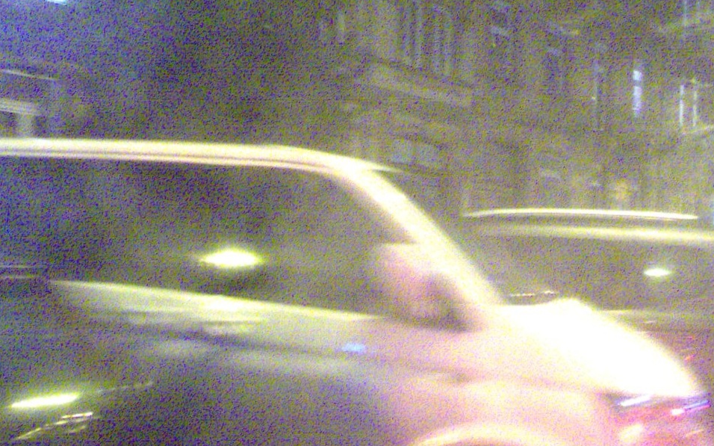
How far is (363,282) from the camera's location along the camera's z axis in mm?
3078

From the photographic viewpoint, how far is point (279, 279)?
12.1 feet

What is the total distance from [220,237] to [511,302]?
128cm

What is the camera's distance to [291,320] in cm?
313

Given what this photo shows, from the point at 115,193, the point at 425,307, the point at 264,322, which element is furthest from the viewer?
the point at 115,193

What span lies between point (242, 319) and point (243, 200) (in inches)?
22.5

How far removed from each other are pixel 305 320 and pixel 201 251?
0.56 meters

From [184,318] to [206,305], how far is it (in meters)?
0.12

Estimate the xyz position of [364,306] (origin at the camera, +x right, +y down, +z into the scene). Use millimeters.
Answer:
(26, 333, 3052)

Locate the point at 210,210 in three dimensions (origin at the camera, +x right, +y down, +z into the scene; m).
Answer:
(-0.65, -0.05, 3.25)

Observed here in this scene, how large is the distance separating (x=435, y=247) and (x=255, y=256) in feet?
3.17

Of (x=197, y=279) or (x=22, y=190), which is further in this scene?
(x=22, y=190)

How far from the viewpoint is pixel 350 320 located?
3.08 metres

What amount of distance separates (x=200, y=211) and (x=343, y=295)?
77cm

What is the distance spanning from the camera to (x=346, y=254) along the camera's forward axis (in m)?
3.22

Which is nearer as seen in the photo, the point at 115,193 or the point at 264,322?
the point at 264,322

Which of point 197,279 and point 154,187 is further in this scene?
point 154,187

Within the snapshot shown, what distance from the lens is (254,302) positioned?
3.18m

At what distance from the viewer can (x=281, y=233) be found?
351 cm

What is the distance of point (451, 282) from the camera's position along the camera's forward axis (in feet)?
9.86

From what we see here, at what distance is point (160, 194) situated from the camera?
336 cm

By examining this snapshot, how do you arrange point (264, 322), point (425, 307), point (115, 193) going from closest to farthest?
1. point (425, 307)
2. point (264, 322)
3. point (115, 193)

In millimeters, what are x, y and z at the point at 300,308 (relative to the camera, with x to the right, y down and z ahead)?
(-243, 354, 3130)
